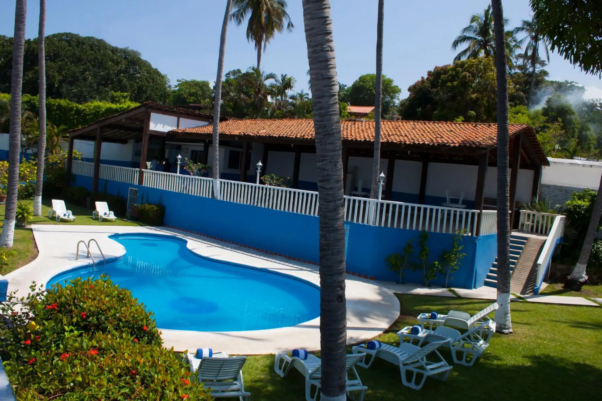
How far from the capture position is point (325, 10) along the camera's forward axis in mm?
4145

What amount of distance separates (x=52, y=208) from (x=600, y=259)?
21375 millimetres

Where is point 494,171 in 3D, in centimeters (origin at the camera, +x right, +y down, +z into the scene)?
(811, -122, 2017)

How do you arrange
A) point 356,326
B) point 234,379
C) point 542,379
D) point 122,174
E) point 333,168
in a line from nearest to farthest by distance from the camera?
point 333,168
point 234,379
point 542,379
point 356,326
point 122,174

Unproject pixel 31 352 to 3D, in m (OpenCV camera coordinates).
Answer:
(-2.34, 1.32, 4.18)

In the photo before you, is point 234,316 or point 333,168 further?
point 234,316

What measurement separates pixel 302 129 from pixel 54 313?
16039 mm

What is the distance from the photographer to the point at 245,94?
3341 cm

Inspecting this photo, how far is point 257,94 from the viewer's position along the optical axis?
32938 millimetres

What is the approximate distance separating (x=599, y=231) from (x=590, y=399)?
12.6 metres

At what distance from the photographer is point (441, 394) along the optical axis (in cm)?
659

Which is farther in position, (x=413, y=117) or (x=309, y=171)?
(x=413, y=117)

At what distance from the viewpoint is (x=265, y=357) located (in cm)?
743

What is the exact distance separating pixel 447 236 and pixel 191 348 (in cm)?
864

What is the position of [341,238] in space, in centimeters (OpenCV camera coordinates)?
(36, 34, 430)

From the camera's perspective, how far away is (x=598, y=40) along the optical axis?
32.9 feet

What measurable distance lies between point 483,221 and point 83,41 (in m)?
49.4

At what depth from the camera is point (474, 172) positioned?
1980 centimetres

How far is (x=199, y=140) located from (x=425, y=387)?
1976cm

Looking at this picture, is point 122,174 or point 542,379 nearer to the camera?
point 542,379

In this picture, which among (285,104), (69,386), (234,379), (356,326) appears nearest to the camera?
(69,386)

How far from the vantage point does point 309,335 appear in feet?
28.7

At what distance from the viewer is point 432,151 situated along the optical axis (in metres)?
15.7
